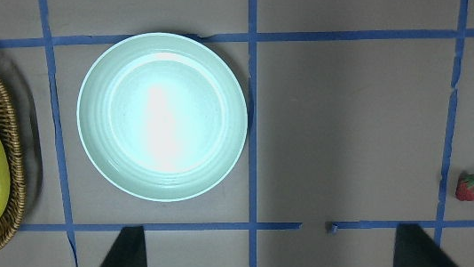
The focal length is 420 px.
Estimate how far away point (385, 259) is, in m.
0.54
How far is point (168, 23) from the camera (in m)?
0.47
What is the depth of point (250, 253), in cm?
54.1
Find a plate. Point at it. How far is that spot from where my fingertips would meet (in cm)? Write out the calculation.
Where the fingertips would meet: at (269, 236), depth ≈ 15.9 cm
Plate: at (162, 119), depth ≈ 49.3 cm
Ahead = object depth − fingertip depth = 49.3 − 15.9 = 33.4 cm
Right of the fingertips ≈ -10.3 cm
Down from the fingertips ≈ -5.7 cm
Straight-line distance = √(ahead² + right² + down²) = √(33.4² + (-10.3)² + (-5.7)²) = 35.4 cm
